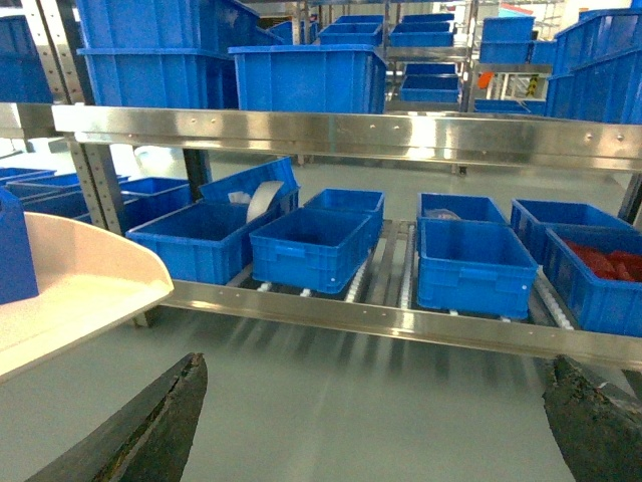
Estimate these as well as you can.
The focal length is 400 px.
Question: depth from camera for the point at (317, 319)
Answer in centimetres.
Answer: 124.7 cm

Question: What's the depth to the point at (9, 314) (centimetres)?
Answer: 29.1 cm

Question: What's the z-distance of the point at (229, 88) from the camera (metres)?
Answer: 1.183 m

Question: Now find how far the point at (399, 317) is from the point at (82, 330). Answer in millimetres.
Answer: 1009 mm

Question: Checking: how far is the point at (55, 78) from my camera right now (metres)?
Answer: 1.207 m

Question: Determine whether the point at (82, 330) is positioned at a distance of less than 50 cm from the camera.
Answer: yes

